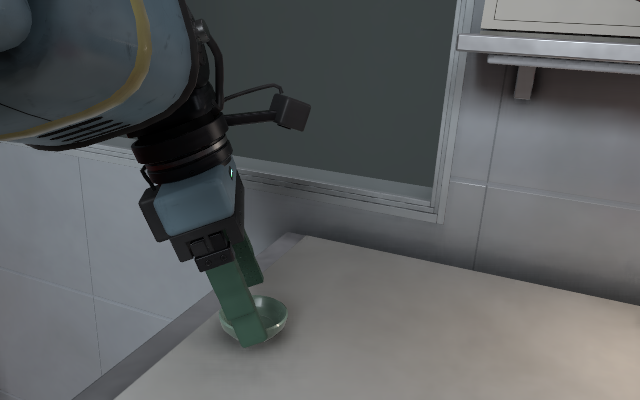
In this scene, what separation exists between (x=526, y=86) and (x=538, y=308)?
0.715 feet

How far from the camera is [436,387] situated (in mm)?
380

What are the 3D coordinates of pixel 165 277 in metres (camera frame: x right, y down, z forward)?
(-0.239, 0.120, 0.792)

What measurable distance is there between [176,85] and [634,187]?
463 millimetres

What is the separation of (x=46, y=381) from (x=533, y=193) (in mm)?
951

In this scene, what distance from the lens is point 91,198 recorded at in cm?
80.5

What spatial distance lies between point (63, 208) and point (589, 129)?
2.506ft

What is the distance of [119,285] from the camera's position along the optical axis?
2.747ft

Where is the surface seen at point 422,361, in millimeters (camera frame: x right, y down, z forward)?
(82, 129, 409)

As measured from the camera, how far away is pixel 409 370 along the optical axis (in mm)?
397

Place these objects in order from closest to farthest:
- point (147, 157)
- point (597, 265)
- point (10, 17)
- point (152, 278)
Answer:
point (10, 17)
point (147, 157)
point (597, 265)
point (152, 278)

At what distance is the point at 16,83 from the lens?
18.1 centimetres

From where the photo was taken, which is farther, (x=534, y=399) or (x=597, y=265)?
(x=597, y=265)

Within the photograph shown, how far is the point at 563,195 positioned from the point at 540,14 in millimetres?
217

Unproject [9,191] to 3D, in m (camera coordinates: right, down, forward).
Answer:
(-0.530, -0.014, 0.875)

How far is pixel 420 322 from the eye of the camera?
46.2 cm

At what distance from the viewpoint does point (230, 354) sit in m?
0.405

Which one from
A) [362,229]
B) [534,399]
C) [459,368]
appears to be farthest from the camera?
[362,229]

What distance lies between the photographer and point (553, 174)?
1.754 ft

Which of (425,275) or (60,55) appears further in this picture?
(425,275)

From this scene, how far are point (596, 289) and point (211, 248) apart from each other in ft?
1.402

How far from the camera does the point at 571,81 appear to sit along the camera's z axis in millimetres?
504

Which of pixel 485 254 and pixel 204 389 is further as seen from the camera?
pixel 485 254
